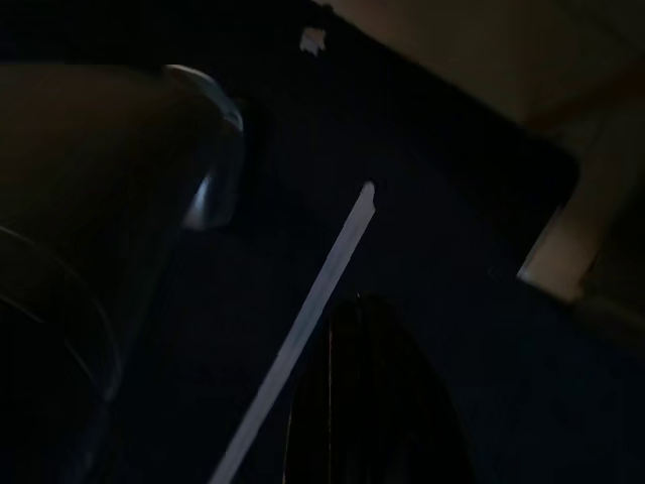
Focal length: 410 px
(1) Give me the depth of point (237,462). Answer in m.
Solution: Estimated at 0.660m.
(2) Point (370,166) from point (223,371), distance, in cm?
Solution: Estimated: 38.6cm.
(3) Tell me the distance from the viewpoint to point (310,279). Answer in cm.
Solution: I'd estimate 62.6cm.
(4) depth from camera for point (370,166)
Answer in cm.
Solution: About 60.9cm from the camera.
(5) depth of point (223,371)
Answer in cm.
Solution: Somewhere near 63.0cm.
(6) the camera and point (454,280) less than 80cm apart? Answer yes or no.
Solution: Yes.
